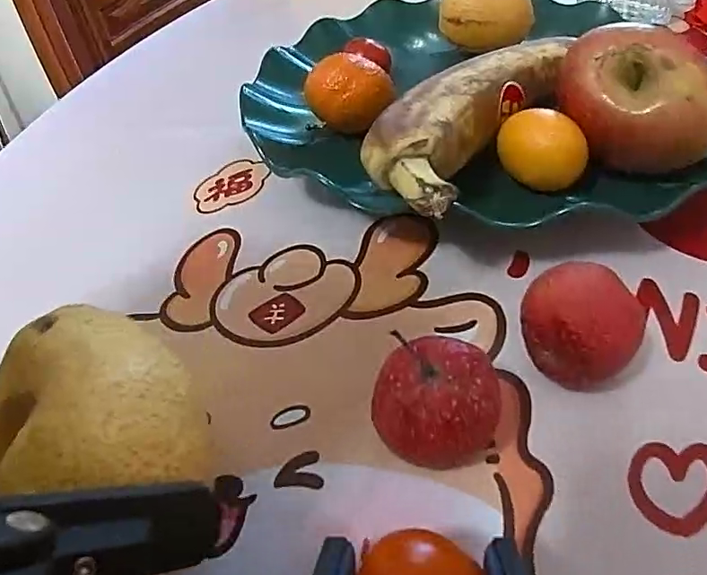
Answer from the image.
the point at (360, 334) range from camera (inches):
7.0
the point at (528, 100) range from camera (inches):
8.4
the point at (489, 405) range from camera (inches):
5.1
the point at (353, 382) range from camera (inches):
6.5
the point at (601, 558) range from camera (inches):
4.5
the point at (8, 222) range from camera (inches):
11.5
